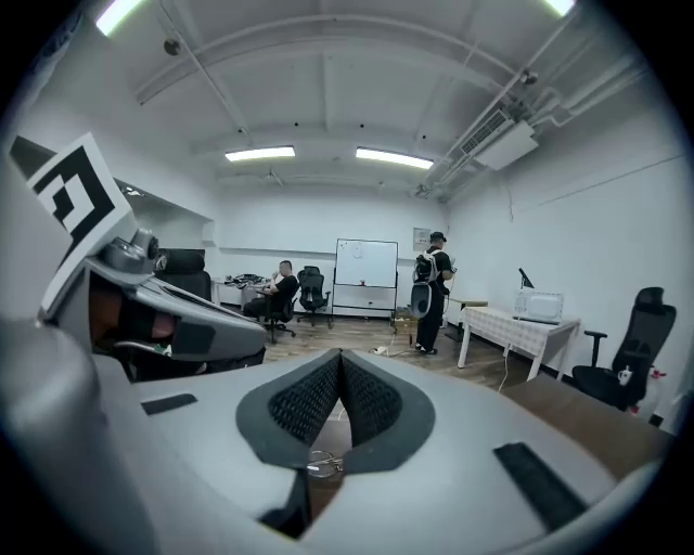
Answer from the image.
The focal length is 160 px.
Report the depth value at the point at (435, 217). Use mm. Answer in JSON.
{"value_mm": 3659}
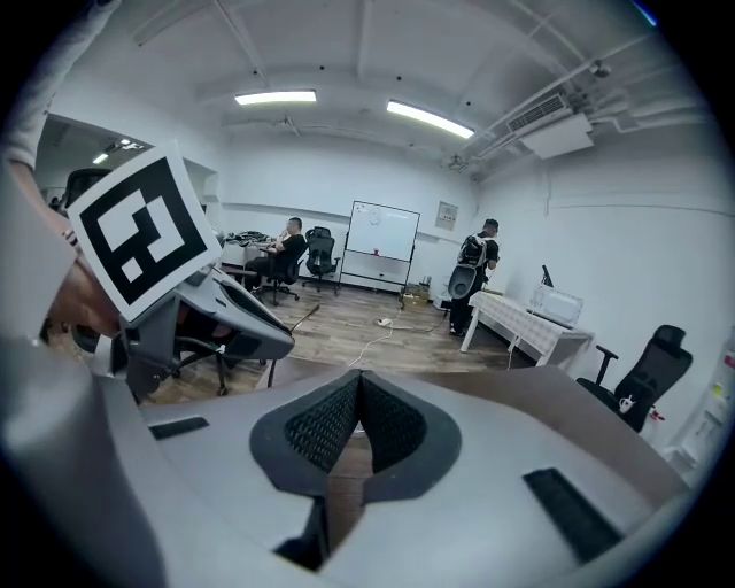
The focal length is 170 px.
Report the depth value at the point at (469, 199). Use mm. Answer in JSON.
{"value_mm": 3321}
